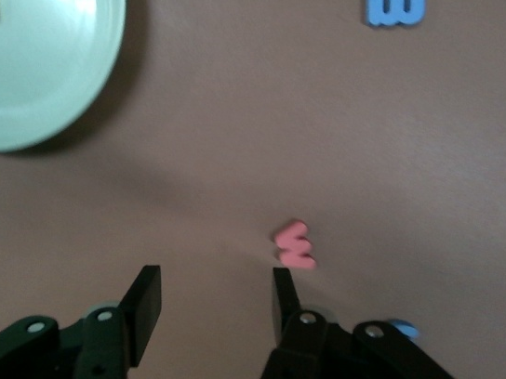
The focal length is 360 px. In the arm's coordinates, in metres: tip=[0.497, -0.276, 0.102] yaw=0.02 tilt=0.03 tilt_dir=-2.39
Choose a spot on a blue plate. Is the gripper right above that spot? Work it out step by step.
Blue plate: at (19, 74)
Going straight down, the gripper lands at: (228, 226)
Gap right in the image ≈ -0.148 m
Gap up in the image ≈ 0.115 m
Image right, in the arm's axes = (cos(yaw), sin(yaw)) = (cos(0.02), sin(0.02)) = (1.000, 0.020)
Image up, in the arm's axes = (-sin(yaw), cos(yaw)) = (-0.020, 1.000)
Move = gap right × image right + gap up × image up = -0.148 × (1.000, 0.020) + 0.115 × (-0.020, 1.000) = (-0.150, 0.112) m
Target = tip + move = (0.497, -0.276) + (-0.150, 0.112) = (0.347, -0.164) m
Length of the move = √((-0.150)² + 0.112²) = 0.187 m
Lined up (within 0.02 m)? 0.187 ≥ 0.02, so no
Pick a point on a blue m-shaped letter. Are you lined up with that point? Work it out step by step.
Blue m-shaped letter: at (404, 11)
Going straight down, the gripper lands at: (228, 226)
Gap right in the image ≈ 0.122 m
Gap up in the image ≈ 0.152 m
Image right, in the arm's axes = (cos(yaw), sin(yaw)) = (cos(0.02), sin(0.02)) = (1.000, 0.020)
Image up, in the arm's axes = (-sin(yaw), cos(yaw)) = (-0.020, 1.000)
Move = gap right × image right + gap up × image up = 0.122 × (1.000, 0.020) + 0.152 × (-0.020, 1.000) = (0.119, 0.154) m
Target = tip + move = (0.497, -0.276) + (0.119, 0.154) = (0.616, -0.122) m
Length of the move = √(0.119² + 0.154²) = 0.195 m
Lined up (within 0.02 m)? 0.195 ≥ 0.02, so no
